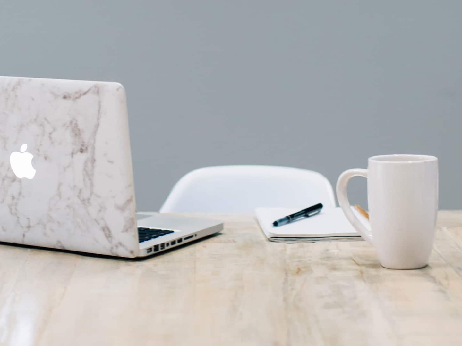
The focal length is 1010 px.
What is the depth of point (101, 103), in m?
1.317
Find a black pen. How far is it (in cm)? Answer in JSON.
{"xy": [299, 215], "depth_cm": 155.5}
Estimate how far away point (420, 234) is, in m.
1.283
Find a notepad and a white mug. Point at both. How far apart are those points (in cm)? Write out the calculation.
Notepad: pixel (309, 226), depth: about 150.8 cm
White mug: pixel (397, 207), depth: about 127.5 cm
Difference in the image plane: about 8.8 cm
Depth difference = 150.8 - 127.5 = 23.3 cm
Total distance = sqrt(difference in the image plane^2 + depth difference^2) = sqrt(8.8^2 + 23.3^2) = 24.9 cm
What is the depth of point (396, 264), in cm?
129.8
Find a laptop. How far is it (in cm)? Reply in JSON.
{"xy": [39, 165], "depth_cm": 138.9}
